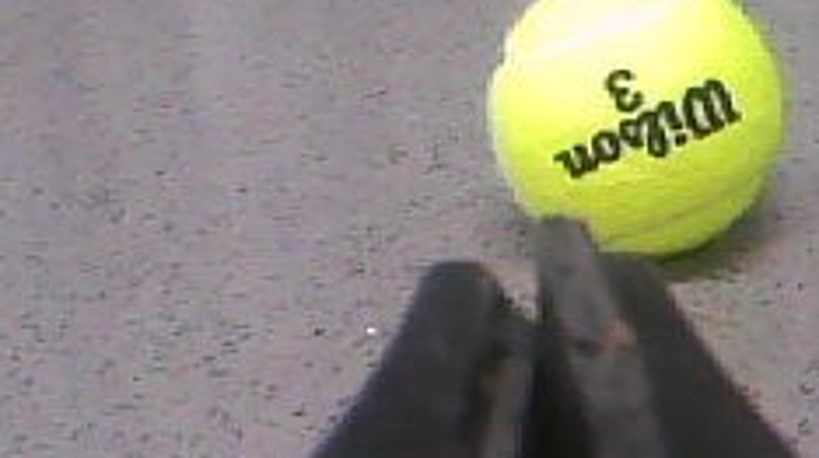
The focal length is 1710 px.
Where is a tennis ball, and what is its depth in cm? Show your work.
Pixel: (638, 85)
Edge pixels: (505, 50), (772, 164)
Apparent span = √((772 − 505)² + (164 − 50)²) = 290 px
Physical span ≈ 6.6 cm
Depth = focal length × physical span ÷ apparent span = 1710 × 6.6 ÷ 290 = 38.9 cm
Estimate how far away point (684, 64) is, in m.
0.378
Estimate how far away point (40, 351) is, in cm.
38.2
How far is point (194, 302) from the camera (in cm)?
39.9
